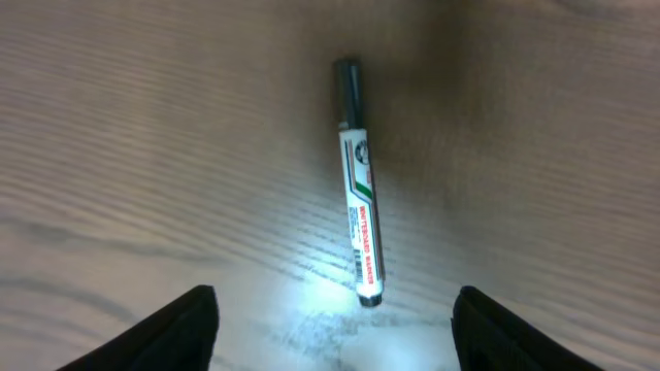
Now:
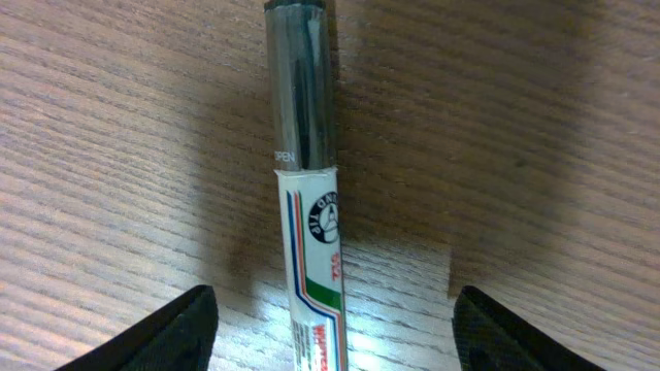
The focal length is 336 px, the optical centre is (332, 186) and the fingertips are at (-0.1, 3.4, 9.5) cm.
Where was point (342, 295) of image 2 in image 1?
[373, 193]
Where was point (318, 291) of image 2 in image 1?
[361, 188]
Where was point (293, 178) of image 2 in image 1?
[347, 133]
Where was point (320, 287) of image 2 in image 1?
[362, 186]
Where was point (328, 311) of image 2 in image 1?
[367, 199]
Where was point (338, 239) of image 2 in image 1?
[370, 163]
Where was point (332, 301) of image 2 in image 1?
[369, 194]
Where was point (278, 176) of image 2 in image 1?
[340, 134]
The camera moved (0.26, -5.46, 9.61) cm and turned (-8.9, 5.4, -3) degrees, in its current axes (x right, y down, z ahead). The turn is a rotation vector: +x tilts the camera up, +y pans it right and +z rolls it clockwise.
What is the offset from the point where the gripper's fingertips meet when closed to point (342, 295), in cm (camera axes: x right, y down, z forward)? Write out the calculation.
Match in image 1: (373, 193)
Lens distortion: small
Corrected for the turn = (373, 193) rotated by (8.9, -5.4, 3) degrees = (342, 142)
Parallax in y = 142 - 295 = -153 px
Pixels from centre = 142 - 186 = -44 px
Depth = (focal length * move down - pixels from centre * move ahead) / parallax = (336 * (-5.46) - (-44) * 9.61) / (-153) = (-1834.56 - (-422.84)) / (-153) = -1411.72 / (-153) = 9.2 cm
Right of the camera = (x - centre x) * depth / focal length = (342 - 332) * 9.2 / 336 = 0.3 cm
Down from the camera = (y - centre y) * depth / focal length = (295 - 186) * 9.2 / 336 = 3.0 cm
From the fingertips = (right, down, depth) - fingertips = (0.3, 3.0, 9.2) - (-0.1, 3.4, 9.5) = (0.4, -0.4, -0.3) cm
Between the fingers? yes
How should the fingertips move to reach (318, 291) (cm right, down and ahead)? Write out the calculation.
Match in image 1: (361, 188)
Lens distortion: small
Corrected for the turn = (361, 188) rotated by (8.9, -5.4, 3) degrees = (331, 136)
Parallax in y = 136 - 291 = -155 px
Pixels from centre = 136 - 186 = -50 px
Depth = (focal length * move down - pixels from centre * move ahead) / parallax = (336 * (-5.46) - (-50) * 9.61) / (-155) = (-1834.56 - (-480.5)) / (-155) = -1354.06 / (-155) = 8.7 cm
Right of the camera = (x - centre x) * depth / focal length = (318 - 332) * 8.7 / 336 = -0.4 cm
Down from the camera = (y - centre y) * depth / focal length = (291 - 186) * 8.7 / 336 = 2.7 cm
From the fingertips = (right, down, depth) - fingertips = (-0.4, 2.7, 8.7) - (-0.1, 3.4, 9.5) = (-0.3, -0.7, -0.8) cm
Between the fingers? yes
